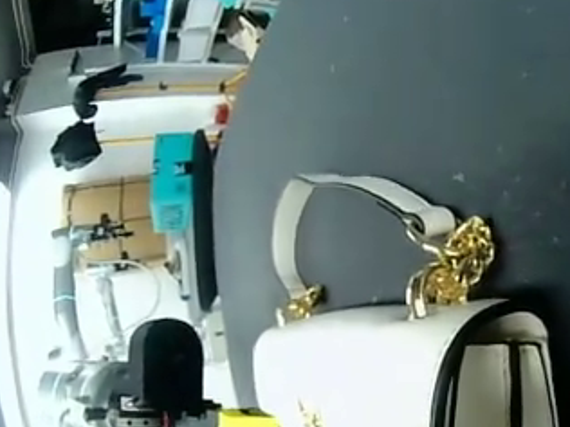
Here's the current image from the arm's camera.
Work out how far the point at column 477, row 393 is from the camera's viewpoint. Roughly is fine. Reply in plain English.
The camera is 90 millimeters from the point at column 477, row 393.
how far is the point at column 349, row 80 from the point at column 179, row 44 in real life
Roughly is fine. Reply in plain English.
approx 3669 millimeters
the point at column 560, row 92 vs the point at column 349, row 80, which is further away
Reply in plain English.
The farther one is the point at column 349, row 80.
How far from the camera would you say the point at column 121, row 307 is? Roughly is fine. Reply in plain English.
Somewhere near 2402 millimeters.
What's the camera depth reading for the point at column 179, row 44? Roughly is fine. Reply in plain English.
It's about 3340 millimeters away.
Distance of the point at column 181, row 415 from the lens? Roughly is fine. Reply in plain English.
I'd say 253 millimeters.
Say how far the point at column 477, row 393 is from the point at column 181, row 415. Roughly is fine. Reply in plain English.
roughly 234 millimeters
